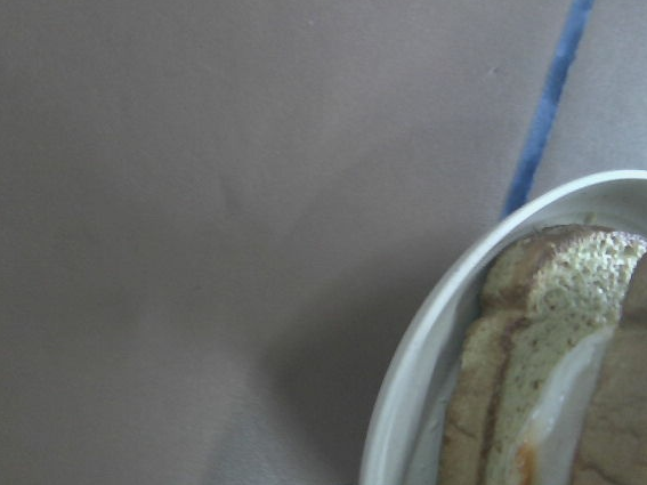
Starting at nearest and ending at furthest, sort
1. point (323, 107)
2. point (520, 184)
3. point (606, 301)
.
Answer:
1. point (606, 301)
2. point (323, 107)
3. point (520, 184)

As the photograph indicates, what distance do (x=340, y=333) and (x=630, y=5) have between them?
181 millimetres

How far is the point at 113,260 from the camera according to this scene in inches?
6.61

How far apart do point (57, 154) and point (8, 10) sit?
0.043 meters

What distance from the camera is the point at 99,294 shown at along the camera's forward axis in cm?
16.8

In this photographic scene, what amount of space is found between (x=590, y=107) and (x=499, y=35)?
5.2 cm

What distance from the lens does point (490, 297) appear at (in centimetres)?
16.6

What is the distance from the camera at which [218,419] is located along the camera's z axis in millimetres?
184

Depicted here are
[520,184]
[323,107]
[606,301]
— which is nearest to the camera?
[606,301]

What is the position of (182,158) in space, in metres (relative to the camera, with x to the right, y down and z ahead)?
(-0.046, -0.027, 0.171)

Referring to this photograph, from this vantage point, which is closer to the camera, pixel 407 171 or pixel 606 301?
pixel 606 301

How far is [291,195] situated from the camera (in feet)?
0.602

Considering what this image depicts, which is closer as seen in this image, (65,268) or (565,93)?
(65,268)

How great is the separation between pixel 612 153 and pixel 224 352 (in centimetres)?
17.9

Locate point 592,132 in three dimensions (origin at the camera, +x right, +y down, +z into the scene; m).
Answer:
(0.112, -0.046, 0.220)

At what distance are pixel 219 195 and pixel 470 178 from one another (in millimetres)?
96

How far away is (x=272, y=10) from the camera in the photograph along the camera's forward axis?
6.86 inches

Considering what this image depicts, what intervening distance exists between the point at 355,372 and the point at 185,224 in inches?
3.26

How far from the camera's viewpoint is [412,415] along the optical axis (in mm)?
166

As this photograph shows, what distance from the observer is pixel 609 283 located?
0.156 meters

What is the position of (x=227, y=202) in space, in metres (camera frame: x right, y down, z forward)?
(-0.032, -0.013, 0.177)

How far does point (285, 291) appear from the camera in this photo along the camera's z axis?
187mm

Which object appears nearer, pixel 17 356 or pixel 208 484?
pixel 17 356
